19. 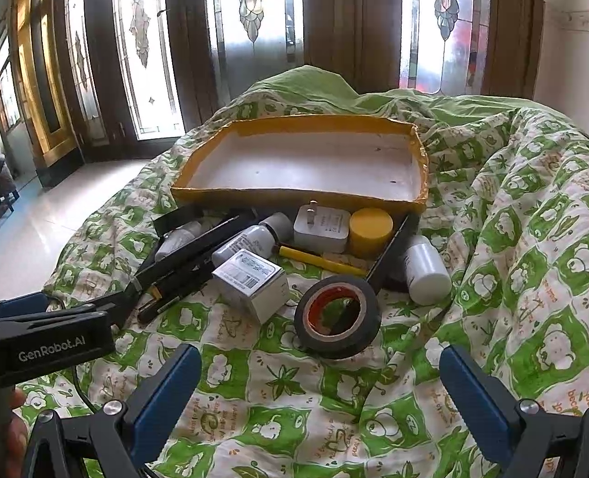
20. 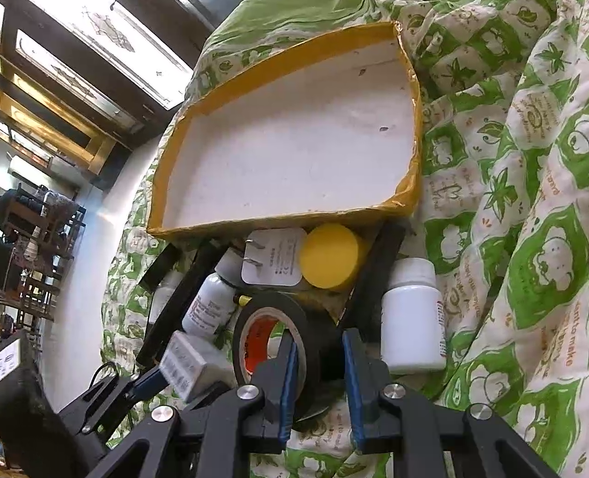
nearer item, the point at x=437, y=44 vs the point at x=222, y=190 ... point at x=437, y=44
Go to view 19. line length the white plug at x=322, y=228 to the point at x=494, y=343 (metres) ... 0.17
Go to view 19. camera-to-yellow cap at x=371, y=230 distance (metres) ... 0.24
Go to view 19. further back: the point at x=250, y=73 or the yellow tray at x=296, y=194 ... point at x=250, y=73
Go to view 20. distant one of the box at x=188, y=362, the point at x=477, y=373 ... box at x=188, y=362
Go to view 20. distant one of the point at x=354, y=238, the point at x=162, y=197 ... point at x=162, y=197
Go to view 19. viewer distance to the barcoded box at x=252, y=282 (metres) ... 0.19
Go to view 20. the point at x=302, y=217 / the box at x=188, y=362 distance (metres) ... 0.12
